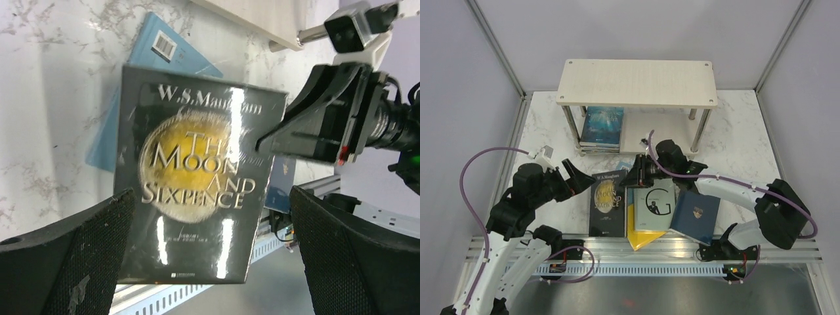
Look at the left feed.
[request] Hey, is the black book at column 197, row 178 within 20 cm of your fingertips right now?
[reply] Yes
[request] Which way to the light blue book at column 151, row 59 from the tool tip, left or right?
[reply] I'm going with left.
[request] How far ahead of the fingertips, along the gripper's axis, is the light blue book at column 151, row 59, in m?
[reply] That'd be 0.24 m.
